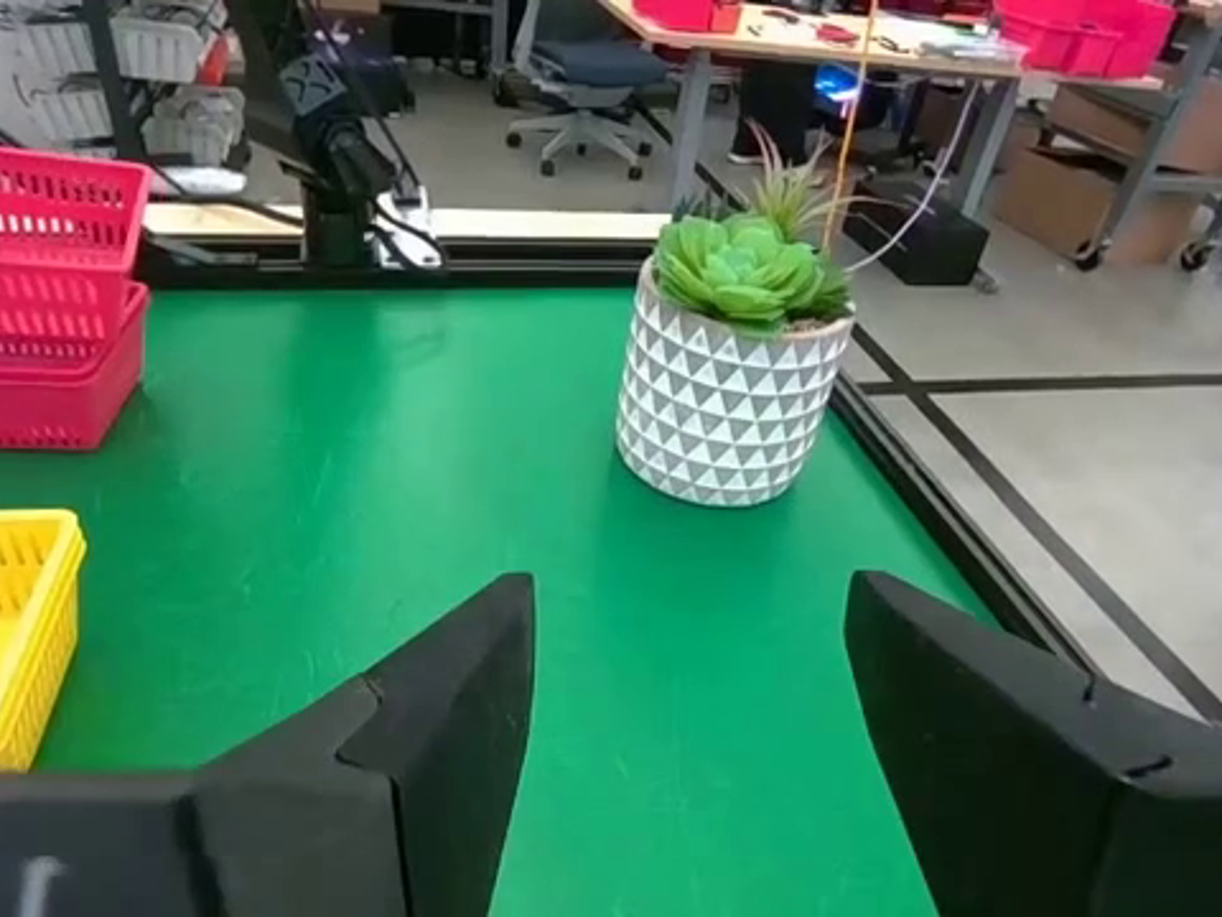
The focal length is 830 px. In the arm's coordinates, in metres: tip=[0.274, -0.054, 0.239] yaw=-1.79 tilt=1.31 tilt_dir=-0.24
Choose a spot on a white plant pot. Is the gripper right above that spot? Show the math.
White plant pot: at (737, 345)
Going straight down, the gripper lands: below the image
Offset right in the image ~ 0.069 m
Offset up in the image ~ 0.318 m
Image right, in the arm's axes = (cos(yaw), sin(yaw)) = (cos(-1.79), sin(-1.79)) = (-0.217, -0.976)
Image up, in the arm's axes = (-sin(yaw), cos(yaw)) = (0.976, -0.217)
Move = offset right * image right + offset up * image up = 0.069 * (-0.217, -0.976) + 0.318 * (0.976, -0.217) = (0.295, -0.136) m
Target = tip + move = (0.274, -0.054) + (0.295, -0.136) = (0.569, -0.190) m
Length of the move = sqrt(0.295**2 + (-0.136)**2) = 0.325 m
Lined up (within 0.02 m)? 0.325 >= 0.02, so no
